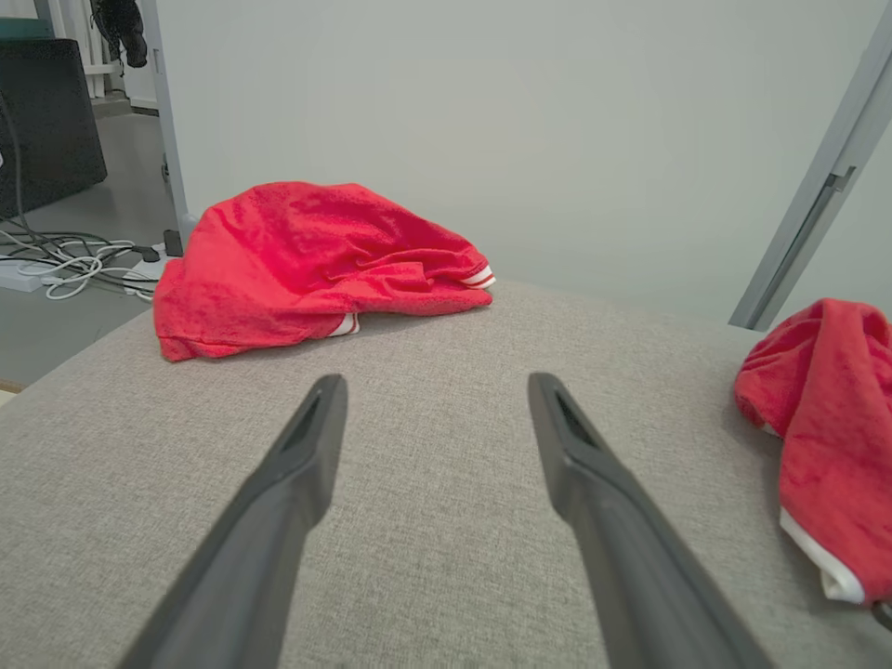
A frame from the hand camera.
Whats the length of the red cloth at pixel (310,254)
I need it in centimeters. 22.5 cm
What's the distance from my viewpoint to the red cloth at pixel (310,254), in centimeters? 35.8 cm
